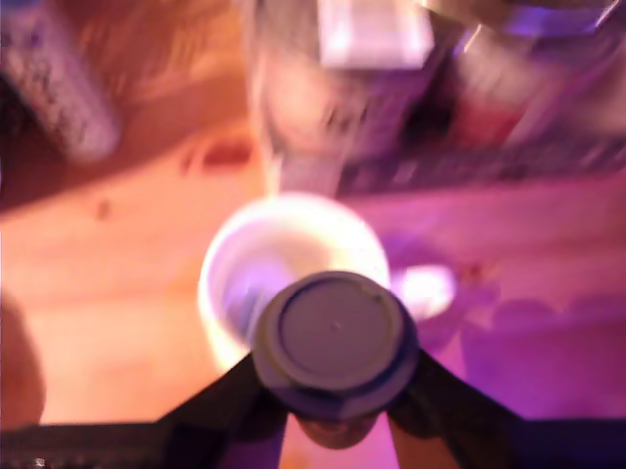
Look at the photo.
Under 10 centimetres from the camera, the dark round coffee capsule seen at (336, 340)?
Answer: Yes
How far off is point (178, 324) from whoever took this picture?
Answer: About 27.0 centimetres
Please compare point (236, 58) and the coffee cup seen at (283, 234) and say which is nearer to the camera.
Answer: The coffee cup seen at (283, 234)
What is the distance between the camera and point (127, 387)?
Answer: About 25.3 centimetres
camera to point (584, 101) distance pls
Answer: About 28.2 centimetres
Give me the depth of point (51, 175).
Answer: About 31.1 centimetres
